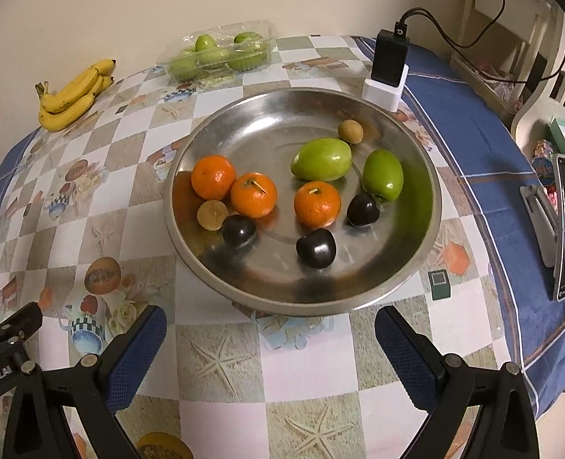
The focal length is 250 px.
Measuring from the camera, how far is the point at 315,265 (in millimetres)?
176

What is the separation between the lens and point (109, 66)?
13.90 inches

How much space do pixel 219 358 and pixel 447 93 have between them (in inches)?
18.87

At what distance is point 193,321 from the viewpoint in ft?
0.574

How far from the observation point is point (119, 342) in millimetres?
68

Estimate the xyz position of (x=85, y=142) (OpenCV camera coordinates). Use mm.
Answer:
(-326, -149, 298)

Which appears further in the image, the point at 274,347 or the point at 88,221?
the point at 88,221

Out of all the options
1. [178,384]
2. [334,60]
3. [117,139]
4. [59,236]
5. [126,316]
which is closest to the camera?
[178,384]

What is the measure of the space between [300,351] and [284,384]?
2.8cm

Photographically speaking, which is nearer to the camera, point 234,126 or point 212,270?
point 212,270

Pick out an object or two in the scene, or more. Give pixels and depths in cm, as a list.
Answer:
- steel bowl (270, 302): 14.6 cm
- black charger (389, 62): 22.4 cm

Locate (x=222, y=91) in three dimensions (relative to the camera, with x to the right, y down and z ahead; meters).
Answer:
(-0.083, -0.199, 0.308)

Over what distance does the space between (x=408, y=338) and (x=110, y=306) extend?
231mm

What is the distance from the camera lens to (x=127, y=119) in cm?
30.5

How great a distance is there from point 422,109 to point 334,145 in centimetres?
19.6

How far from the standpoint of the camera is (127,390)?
0.059 m

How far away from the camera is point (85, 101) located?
0.338 meters

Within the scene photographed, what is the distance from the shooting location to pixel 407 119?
26.6 cm
